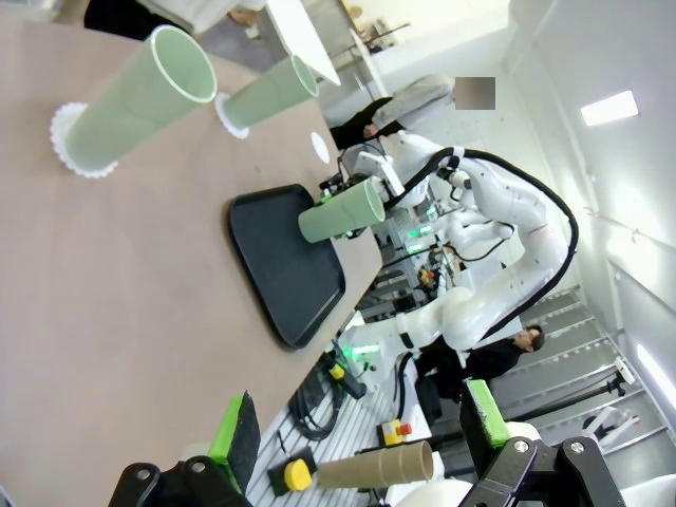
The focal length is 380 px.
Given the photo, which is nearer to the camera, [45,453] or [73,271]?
[45,453]

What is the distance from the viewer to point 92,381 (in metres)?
0.286

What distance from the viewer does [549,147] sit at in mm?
4333

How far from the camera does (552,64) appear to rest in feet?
10.672

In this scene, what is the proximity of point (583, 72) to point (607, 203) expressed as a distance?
1.360 metres

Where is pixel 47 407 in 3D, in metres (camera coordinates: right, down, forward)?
(-0.236, 0.119, 0.235)

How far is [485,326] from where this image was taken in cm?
96.0

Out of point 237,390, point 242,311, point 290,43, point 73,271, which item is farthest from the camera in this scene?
point 290,43

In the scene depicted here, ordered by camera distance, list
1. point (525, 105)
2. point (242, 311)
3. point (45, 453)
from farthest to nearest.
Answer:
point (525, 105) > point (242, 311) > point (45, 453)

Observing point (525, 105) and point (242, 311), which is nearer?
point (242, 311)

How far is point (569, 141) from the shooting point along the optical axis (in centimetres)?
365.4

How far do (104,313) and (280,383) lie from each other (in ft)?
0.964

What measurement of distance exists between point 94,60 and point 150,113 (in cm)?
21.6

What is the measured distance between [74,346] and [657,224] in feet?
11.829

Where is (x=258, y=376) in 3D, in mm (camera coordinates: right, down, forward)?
(-107, 159, 507)

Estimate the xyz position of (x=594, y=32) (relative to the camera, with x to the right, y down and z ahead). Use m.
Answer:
(2.105, -1.868, 2.232)

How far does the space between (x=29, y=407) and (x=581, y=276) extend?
5724 millimetres

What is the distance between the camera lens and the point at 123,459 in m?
0.281

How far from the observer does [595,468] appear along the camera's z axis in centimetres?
7.5

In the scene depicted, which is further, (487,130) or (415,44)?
(487,130)

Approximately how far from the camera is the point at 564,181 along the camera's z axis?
425.3cm

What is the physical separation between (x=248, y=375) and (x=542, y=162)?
210.92 inches

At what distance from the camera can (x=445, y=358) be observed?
2833 mm
